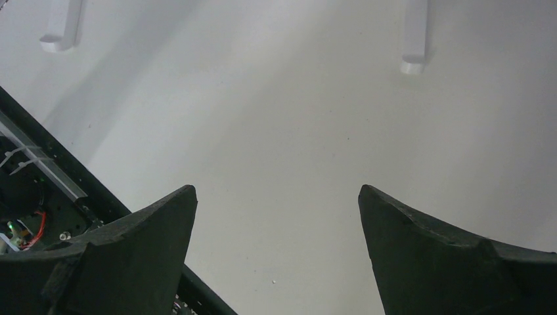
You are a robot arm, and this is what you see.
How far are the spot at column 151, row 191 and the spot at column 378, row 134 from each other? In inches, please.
About 13.1 in
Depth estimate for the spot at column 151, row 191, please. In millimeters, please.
About 411 mm
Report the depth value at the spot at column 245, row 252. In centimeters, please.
About 39.9 cm
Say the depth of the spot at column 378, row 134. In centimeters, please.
About 38.6 cm
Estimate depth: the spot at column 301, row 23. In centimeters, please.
About 39.7 cm
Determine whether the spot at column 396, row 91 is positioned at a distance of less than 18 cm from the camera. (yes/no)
No
